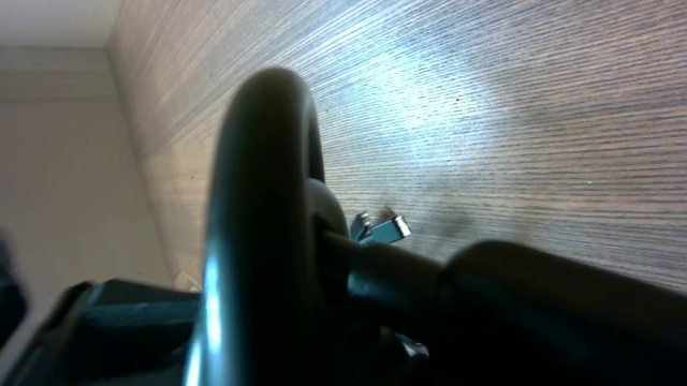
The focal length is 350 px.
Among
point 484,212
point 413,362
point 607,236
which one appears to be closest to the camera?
point 413,362

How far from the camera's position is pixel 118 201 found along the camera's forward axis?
84.4 centimetres

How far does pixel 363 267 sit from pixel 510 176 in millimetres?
160

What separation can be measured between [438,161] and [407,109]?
0.134ft

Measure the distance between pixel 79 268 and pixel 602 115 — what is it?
983 mm

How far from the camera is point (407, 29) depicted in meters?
0.220

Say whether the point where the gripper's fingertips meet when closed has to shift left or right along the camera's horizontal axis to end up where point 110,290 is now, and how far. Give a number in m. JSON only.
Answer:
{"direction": "left", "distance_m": 0.115}

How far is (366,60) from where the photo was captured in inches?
9.87

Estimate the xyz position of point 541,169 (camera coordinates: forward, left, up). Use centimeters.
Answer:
(18.3, -10.6, 1.2)

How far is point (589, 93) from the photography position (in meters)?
0.159

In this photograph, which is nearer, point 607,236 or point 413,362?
point 413,362

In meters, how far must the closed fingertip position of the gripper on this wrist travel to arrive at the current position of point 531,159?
0.147

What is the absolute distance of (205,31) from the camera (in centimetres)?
42.3

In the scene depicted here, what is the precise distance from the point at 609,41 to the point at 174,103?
0.575 m

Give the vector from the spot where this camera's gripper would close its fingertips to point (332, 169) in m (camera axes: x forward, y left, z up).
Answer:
(0.216, 0.007, 0.054)

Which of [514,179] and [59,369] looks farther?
[514,179]

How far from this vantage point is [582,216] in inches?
6.84

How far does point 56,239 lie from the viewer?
0.768 metres

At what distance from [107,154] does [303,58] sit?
751 millimetres

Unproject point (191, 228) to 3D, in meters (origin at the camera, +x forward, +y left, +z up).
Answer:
(0.670, 0.286, -0.071)

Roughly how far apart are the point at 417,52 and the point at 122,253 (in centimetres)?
88.9

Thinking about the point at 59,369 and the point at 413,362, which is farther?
the point at 59,369

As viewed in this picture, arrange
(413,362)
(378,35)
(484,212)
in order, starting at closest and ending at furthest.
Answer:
(413,362) < (484,212) < (378,35)

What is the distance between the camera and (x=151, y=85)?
2.079 feet

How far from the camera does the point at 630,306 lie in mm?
43

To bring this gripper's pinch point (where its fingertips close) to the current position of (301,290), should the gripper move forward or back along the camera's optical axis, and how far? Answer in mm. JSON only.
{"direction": "back", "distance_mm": 44}

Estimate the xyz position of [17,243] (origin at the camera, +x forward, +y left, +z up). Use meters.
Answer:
(0.729, 0.682, -0.110)
